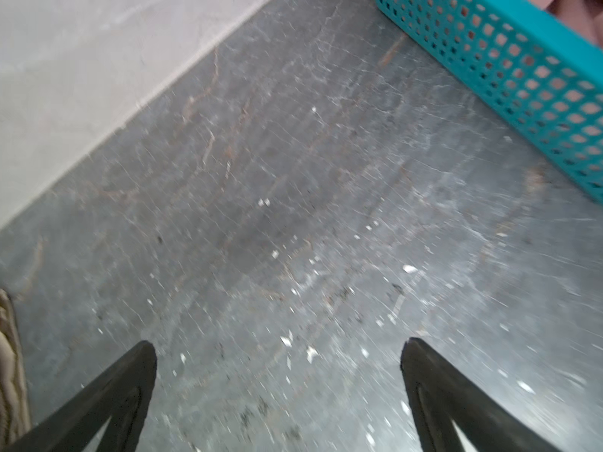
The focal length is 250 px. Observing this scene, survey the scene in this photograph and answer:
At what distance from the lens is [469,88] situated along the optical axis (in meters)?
0.24

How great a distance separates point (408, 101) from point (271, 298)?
22.4cm

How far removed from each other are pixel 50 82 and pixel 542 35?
437 millimetres

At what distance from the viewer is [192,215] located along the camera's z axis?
279 mm

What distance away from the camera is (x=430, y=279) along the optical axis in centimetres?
22.5

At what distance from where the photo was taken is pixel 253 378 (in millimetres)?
238

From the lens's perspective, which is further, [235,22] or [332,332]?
[235,22]

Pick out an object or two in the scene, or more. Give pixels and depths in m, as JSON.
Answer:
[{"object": "folded beige shorts", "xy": [2, 352], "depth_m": 0.291}]

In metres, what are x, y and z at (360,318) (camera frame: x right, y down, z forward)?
(0.050, 0.075, 0.230)

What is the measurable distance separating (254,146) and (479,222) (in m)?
0.22

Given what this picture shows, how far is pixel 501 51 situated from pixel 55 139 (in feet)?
1.60

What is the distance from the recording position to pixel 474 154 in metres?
0.23

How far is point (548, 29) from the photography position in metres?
0.14

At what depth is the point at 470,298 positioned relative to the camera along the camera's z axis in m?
0.22

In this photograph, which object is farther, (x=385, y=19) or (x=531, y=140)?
(x=385, y=19)

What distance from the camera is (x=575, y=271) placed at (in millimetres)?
209

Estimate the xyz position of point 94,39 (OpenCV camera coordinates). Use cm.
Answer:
(-23.0, -19.3, 25.3)

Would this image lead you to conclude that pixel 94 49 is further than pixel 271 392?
Yes
